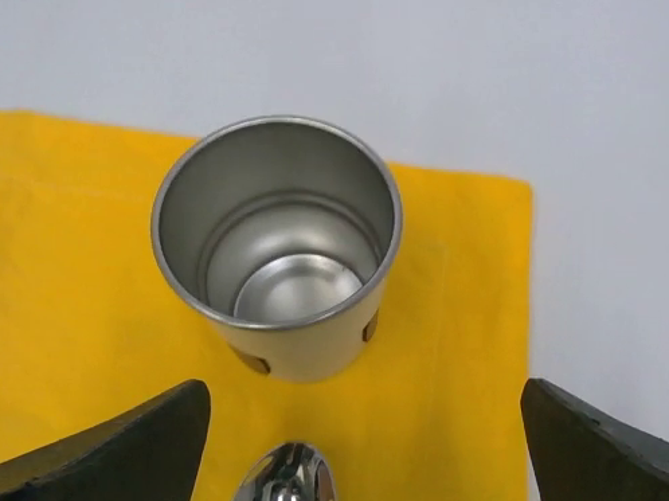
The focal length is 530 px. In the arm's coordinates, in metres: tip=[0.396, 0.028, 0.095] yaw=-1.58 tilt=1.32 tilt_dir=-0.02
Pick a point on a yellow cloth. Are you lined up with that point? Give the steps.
Yellow cloth: pixel (70, 329)
Where the gripper would land if lowered vertically: (361, 452)
Offset right in the picture ≈ -0.129 m
Offset up in the picture ≈ 0.052 m
Picture right, in the arm's axes = (cos(yaw), sin(yaw)) = (cos(-1.58), sin(-1.58)) = (-0.009, -1.000)
Picture up, in the arm's axes = (-sin(yaw), cos(yaw)) = (1.000, -0.009)
Move = offset right · picture right + offset up · picture up = -0.129 · (-0.009, -1.000) + 0.052 · (1.000, -0.009) = (0.053, 0.129) m
Goal = tip + move = (0.396, 0.028) + (0.053, 0.129) = (0.449, 0.157) m
Distance to move = √(0.053² + 0.129²) = 0.139 m
Lined up (within 0.02 m)? 0.139 ≥ 0.02, so no
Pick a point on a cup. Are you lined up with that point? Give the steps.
Cup: pixel (278, 212)
Where the gripper would land if lowered vertically: (361, 452)
Offset right in the picture ≈ -0.036 m
Offset up in the picture ≈ 0.087 m
Picture right, in the arm's axes = (cos(yaw), sin(yaw)) = (cos(-1.58), sin(-1.58)) = (-0.009, -1.000)
Picture up, in the arm's axes = (-sin(yaw), cos(yaw)) = (1.000, -0.009)
Move = offset right · picture right + offset up · picture up = -0.036 · (-0.009, -1.000) + 0.087 · (1.000, -0.009) = (0.087, 0.035) m
Goal = tip + move = (0.396, 0.028) + (0.087, 0.035) = (0.483, 0.063) m
Distance to move = √(0.087² + 0.035²) = 0.094 m
Lined up (within 0.02 m)? 0.094 ≥ 0.02, so no
